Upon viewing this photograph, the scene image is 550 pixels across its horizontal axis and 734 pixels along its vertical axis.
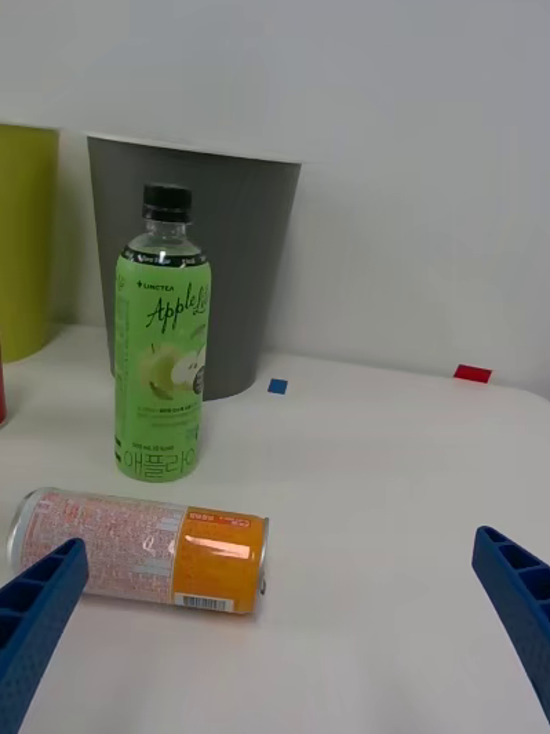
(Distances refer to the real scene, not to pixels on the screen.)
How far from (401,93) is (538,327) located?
12.28 inches

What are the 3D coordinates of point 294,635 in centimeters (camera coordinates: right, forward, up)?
(1.0, 28.6, -14.6)

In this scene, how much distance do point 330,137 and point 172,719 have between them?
54.3 centimetres

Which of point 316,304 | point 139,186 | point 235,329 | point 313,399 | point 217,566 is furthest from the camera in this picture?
point 316,304

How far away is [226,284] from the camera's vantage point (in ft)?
1.617

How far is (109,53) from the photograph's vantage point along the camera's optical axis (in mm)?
565

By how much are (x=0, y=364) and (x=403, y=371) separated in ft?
1.491

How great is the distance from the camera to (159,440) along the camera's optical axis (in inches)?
15.11

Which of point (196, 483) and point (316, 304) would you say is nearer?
point (196, 483)

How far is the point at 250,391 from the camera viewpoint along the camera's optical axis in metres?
0.571

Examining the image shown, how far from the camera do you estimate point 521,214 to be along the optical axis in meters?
0.601

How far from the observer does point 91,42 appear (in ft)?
1.843

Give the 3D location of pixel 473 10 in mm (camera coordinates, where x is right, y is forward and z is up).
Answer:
(192, 531, 344)

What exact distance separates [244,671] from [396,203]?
1.648ft

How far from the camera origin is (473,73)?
55.1cm

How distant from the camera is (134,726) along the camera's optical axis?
0.230 m

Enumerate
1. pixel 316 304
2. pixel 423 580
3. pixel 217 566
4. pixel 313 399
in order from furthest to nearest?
pixel 316 304
pixel 313 399
pixel 423 580
pixel 217 566

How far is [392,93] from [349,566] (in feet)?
1.545

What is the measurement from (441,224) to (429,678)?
48.1cm

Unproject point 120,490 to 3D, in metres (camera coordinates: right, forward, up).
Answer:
(-0.111, 0.386, -0.089)

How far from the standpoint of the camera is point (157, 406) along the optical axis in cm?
37.3

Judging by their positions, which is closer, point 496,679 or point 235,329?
point 496,679

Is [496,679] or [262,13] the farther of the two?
[262,13]
